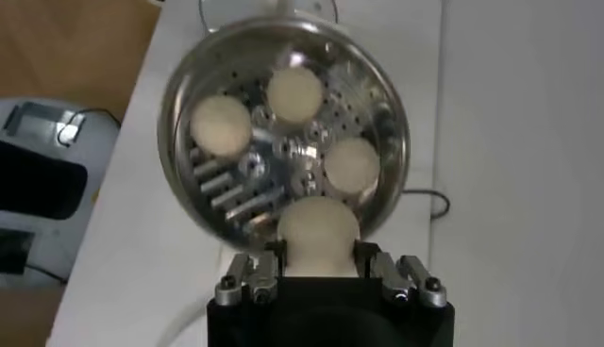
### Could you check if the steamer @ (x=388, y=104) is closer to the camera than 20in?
Yep

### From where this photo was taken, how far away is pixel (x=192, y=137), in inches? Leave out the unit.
15.0

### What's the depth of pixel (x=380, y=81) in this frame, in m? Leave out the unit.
0.398

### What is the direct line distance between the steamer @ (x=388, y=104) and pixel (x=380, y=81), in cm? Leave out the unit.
3.1

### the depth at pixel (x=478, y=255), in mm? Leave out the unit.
485

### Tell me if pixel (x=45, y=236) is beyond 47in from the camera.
Nope

